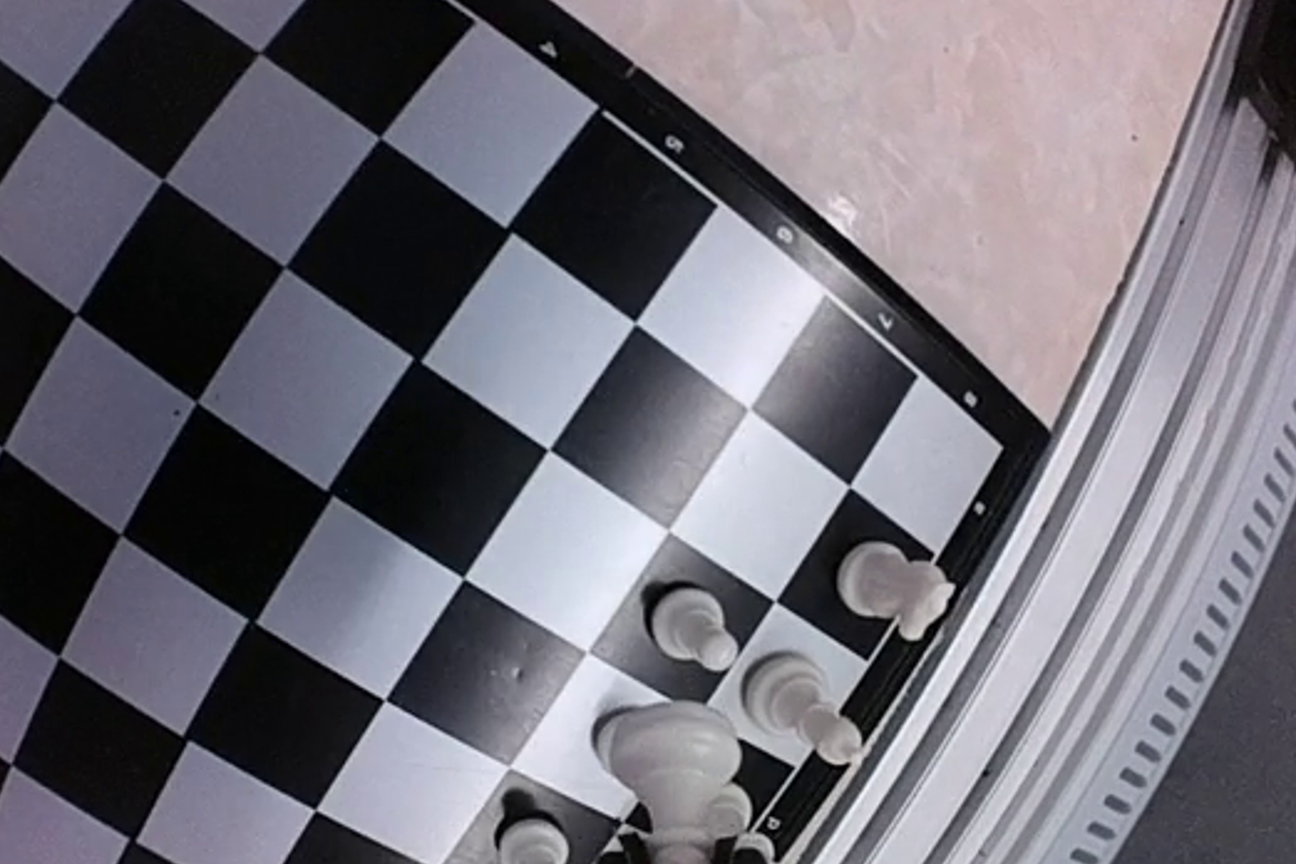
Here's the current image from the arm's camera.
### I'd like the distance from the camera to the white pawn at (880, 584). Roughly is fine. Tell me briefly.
About 19 cm.

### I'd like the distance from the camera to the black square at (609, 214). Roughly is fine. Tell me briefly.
About 18 cm.

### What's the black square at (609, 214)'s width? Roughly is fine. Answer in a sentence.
I'd estimate 3 cm.

